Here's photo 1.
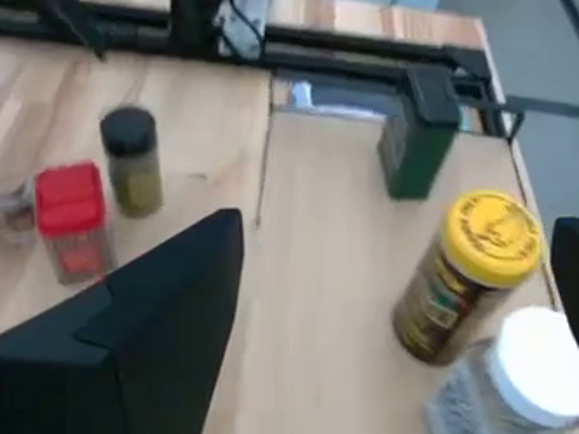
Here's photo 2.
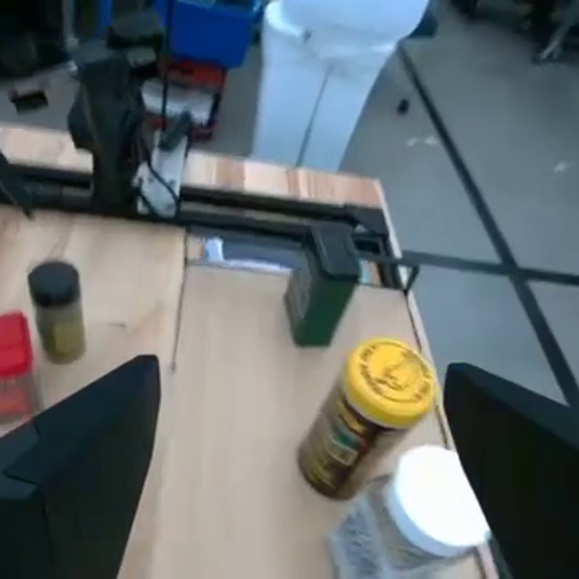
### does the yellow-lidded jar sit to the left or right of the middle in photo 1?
Right

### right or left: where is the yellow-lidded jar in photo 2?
Right

